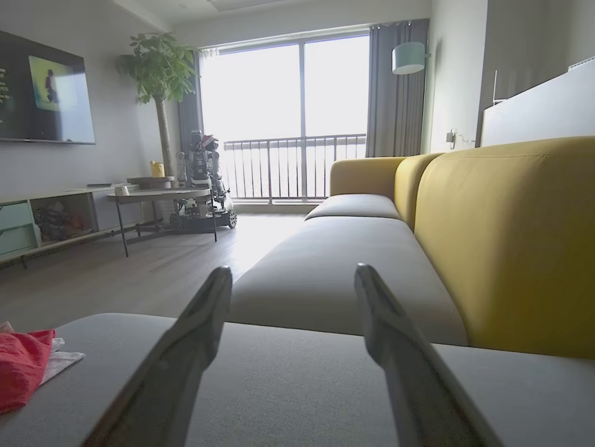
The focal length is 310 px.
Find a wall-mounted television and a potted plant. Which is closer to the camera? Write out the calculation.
Wall-mounted television: pixel (27, 106), depth ≈ 204.5 cm
Potted plant: pixel (159, 63), depth ≈ 285.4 cm
Comparison: 204.5 < 285.4
Closer to the camera: wall-mounted television
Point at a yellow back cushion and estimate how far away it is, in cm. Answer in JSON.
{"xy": [413, 166], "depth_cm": 167.3}
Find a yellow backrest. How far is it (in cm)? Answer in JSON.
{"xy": [550, 219], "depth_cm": 45.8}
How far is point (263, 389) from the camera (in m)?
0.36
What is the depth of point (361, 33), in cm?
313.9
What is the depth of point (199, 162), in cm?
282.4
